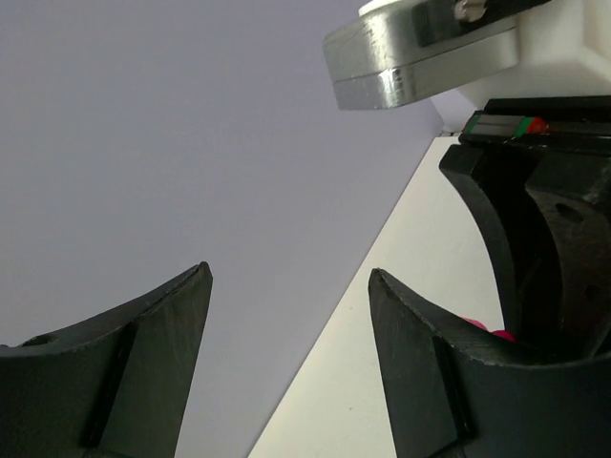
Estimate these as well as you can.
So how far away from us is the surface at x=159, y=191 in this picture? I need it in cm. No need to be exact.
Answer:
52 cm
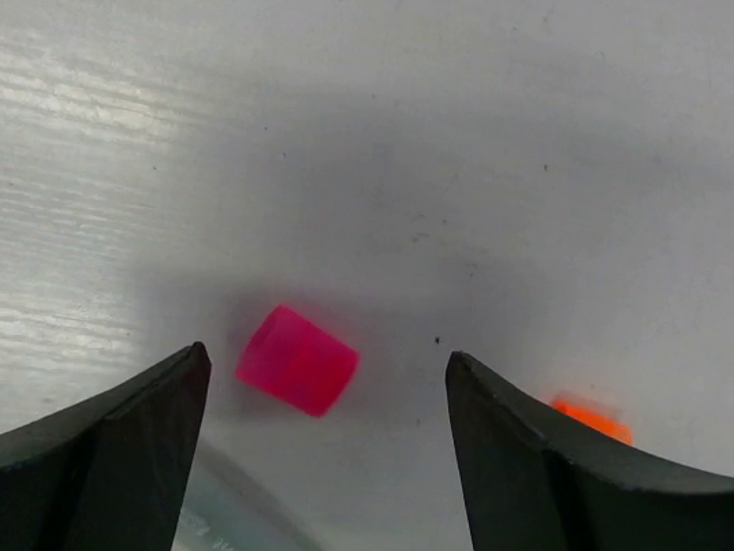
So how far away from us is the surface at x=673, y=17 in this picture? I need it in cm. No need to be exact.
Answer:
18 cm
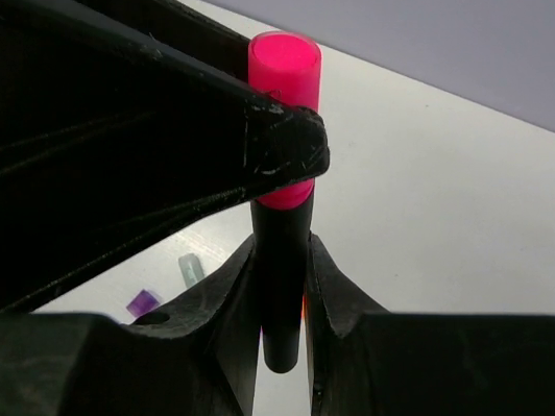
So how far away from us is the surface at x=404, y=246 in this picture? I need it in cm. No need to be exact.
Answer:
53 cm
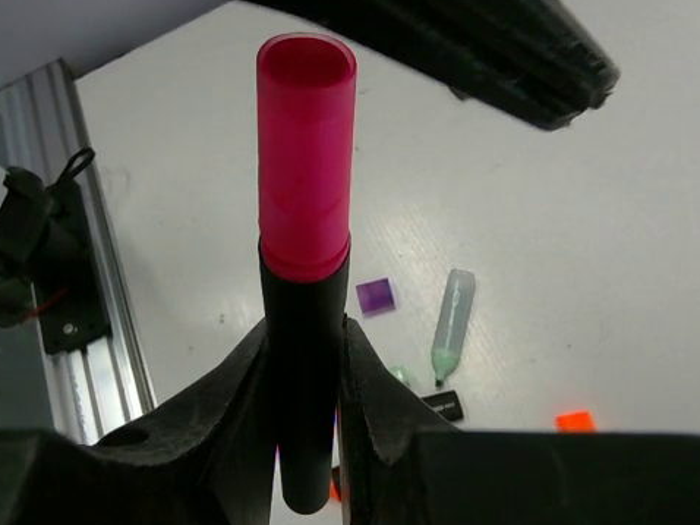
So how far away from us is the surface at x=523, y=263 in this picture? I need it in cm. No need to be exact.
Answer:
51 cm
